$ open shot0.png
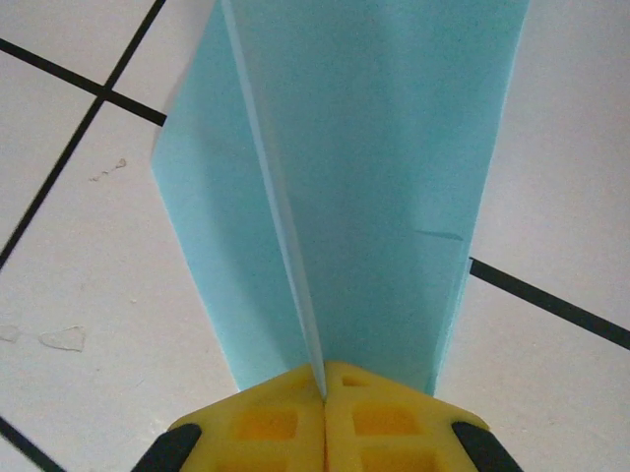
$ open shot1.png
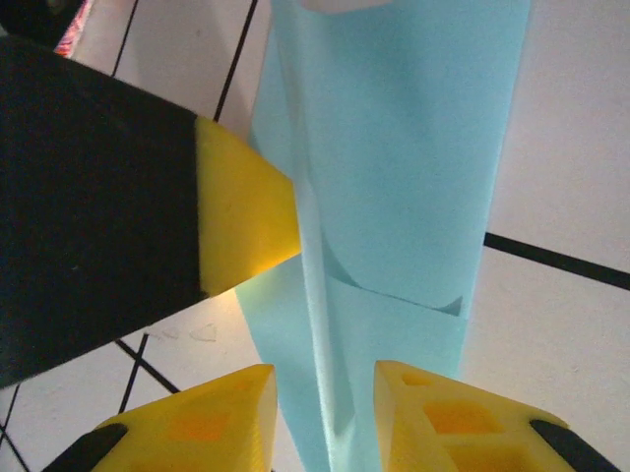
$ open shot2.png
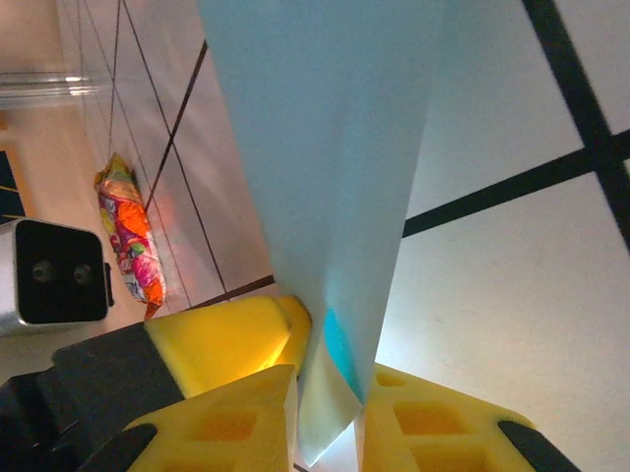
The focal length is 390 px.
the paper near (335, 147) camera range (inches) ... 4
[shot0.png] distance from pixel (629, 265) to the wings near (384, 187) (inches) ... 2
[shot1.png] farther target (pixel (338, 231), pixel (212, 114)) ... pixel (212, 114)
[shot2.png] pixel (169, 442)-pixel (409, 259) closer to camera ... pixel (169, 442)
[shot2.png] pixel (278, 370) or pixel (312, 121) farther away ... pixel (312, 121)
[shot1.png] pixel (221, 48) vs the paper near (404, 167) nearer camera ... paper near (404, 167)
